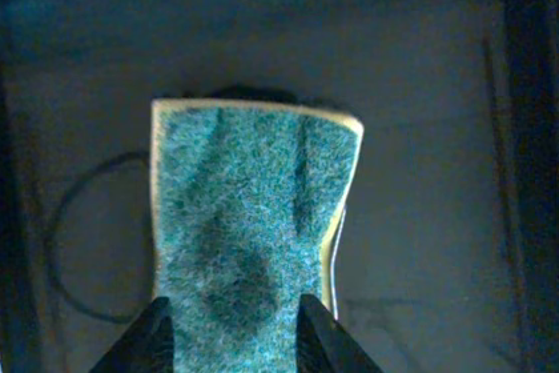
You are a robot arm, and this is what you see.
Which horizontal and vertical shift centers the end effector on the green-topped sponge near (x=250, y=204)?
right 0.4 cm and up 1.5 cm
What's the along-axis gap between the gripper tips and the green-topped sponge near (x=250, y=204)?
2.5 cm
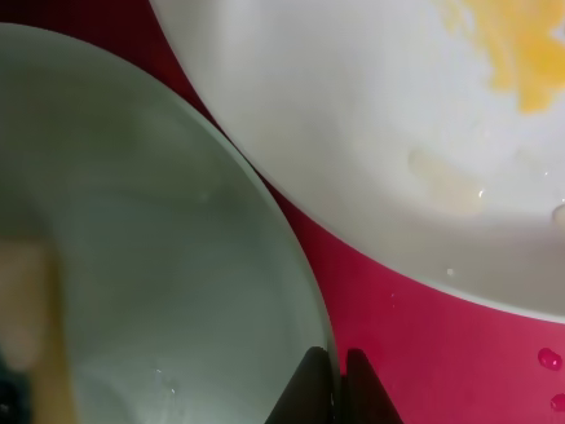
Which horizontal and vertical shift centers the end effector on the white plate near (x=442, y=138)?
right 2.4 cm and up 4.8 cm
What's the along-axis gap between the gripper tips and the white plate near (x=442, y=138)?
2.1 cm
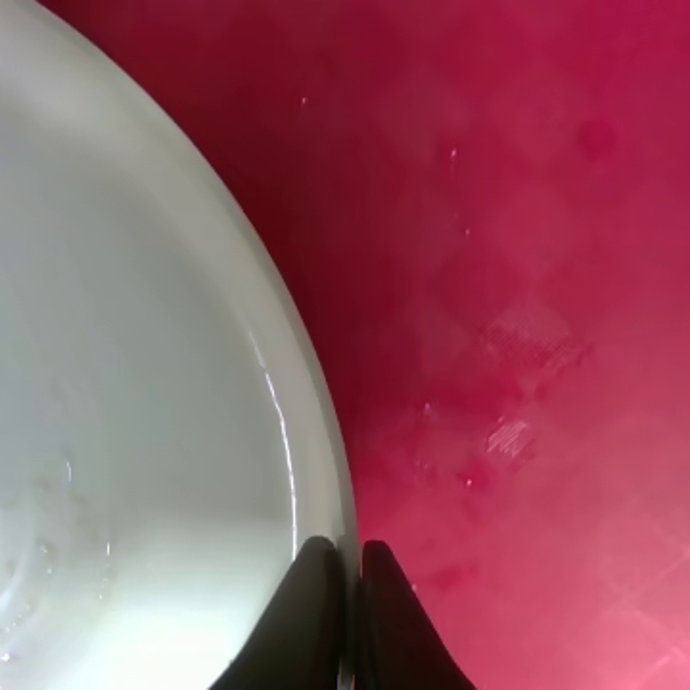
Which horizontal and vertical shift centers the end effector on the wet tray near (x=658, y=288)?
right 4.8 cm and up 3.9 cm
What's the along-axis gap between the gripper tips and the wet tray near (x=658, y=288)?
1.9 cm
